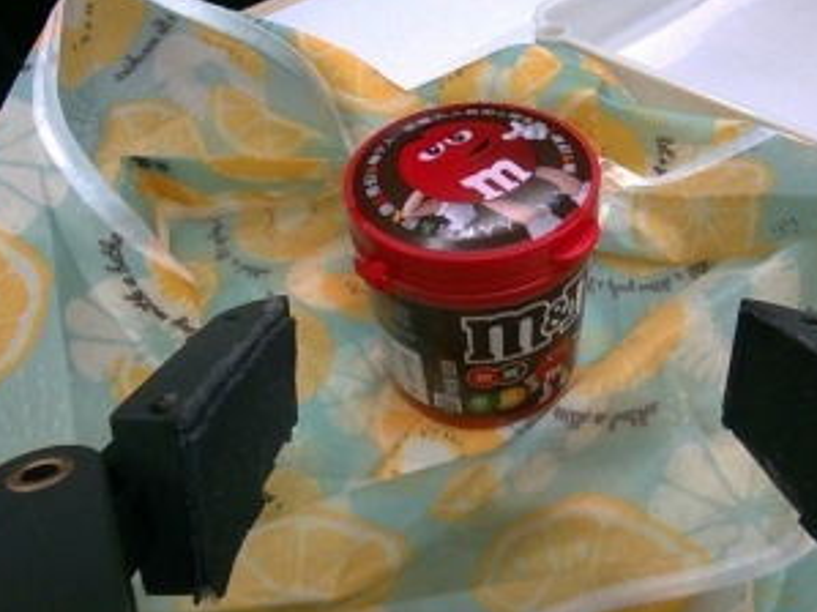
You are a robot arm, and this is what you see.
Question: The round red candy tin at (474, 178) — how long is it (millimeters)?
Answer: That's around 93 mm.

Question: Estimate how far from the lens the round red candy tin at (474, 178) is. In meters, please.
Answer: Its depth is about 0.144 m.

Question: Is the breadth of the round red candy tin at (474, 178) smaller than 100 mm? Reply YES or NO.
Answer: YES

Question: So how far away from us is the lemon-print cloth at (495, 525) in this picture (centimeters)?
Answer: The lemon-print cloth at (495, 525) sits about 13.4 cm away.

